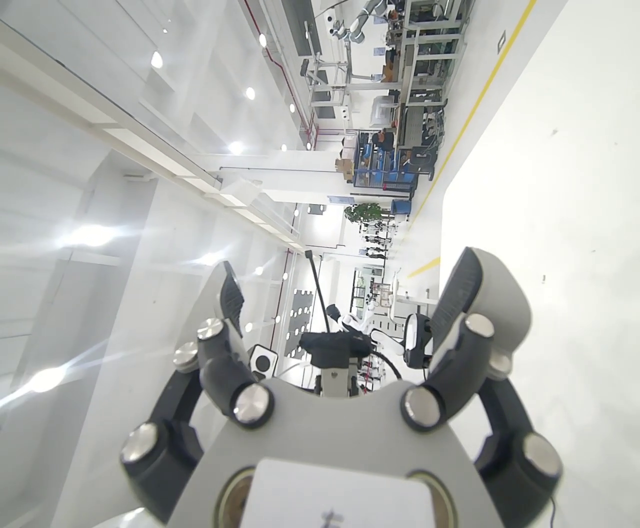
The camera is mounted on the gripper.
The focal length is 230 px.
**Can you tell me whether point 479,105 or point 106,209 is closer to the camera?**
point 479,105

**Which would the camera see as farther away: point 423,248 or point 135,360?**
point 135,360

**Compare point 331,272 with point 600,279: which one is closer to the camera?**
point 600,279

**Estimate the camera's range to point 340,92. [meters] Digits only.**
4.38

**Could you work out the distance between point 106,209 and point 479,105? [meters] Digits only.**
7.51

